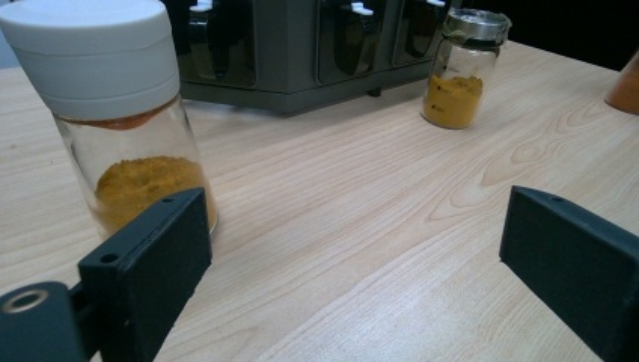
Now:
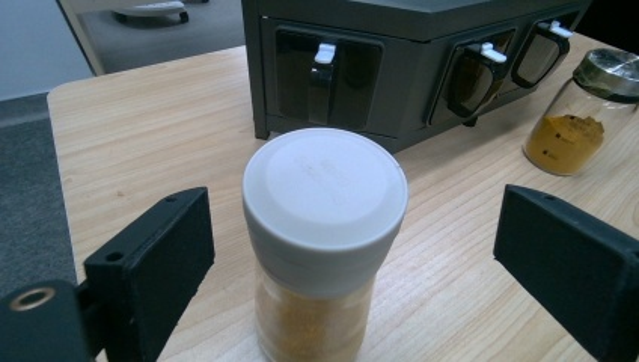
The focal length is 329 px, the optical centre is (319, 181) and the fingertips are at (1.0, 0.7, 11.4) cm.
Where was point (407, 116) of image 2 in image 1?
[293, 70]
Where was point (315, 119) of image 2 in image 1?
[202, 74]
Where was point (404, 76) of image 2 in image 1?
[277, 22]
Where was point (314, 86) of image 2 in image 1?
[196, 43]
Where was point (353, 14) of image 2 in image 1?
out of view
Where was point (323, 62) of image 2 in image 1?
[199, 11]
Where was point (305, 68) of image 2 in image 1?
[182, 26]
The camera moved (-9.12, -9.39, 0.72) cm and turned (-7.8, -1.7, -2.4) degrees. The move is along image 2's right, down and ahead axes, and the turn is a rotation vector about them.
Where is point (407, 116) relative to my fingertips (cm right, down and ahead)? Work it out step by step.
In image 1: (293, 70)
Lens distortion: small
Without the rotation = (293, 70) rotated by (7.8, 1.7, 2.4) degrees = (307, 17)
Disparity in x = 307 - 407 = -100 px
Pixels from centre = 307 - 319 = -12 px
Depth = (focal length × move right - pixels from centre × move ahead) / disparity = (329 × (-9.12) - (-12) × 0.72) / (-100) = (-3000.48 - (-8.64)) / (-100) = -2991.84 / (-100) = 29.9 cm
Right of the camera = (x - centre x) × depth / focal length = (407 - 319) × 29.9 / 329 = 8.0 cm
Down from the camera = (y - centre y) × depth / focal length = (116 - 181) × 29.9 / 329 = -5.9 cm
Offset = (right, down, depth) - fingertips = (8.0, -5.9, 29.9) - (1.0, 0.7, 11.4) = (7.0, -6.6, 18.5) cm
Between the fingers? no
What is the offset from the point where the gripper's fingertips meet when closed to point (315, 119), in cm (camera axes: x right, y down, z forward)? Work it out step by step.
In image 1: (202, 74)
Lens distortion: small
Without the rotation = (202, 74) rotated by (7.8, 1.7, 2.4) degrees = (212, 18)
Disparity in x = 212 - 315 = -103 px
Pixels from centre = 212 - 319 = -107 px
Depth = (focal length × move right - pixels from centre × move ahead) / disparity = (329 × (-9.12) - (-107) × 0.72) / (-103) = (-3000.48 - (-77.04)) / (-103) = -2923.44 / (-103) = 28.4 cm
Right of the camera = (x - centre x) × depth / focal length = (315 - 319) × 28.4 / 329 = -0.3 cm
Down from the camera = (y - centre y) × depth / focal length = (119 - 181) × 28.4 / 329 = -5.4 cm
Offset = (right, down, depth) - fingertips = (-0.3, -5.4, 28.4) - (1.0, 0.7, 11.4) = (-1.3, -6.1, 17.0) cm
Between the fingers? no
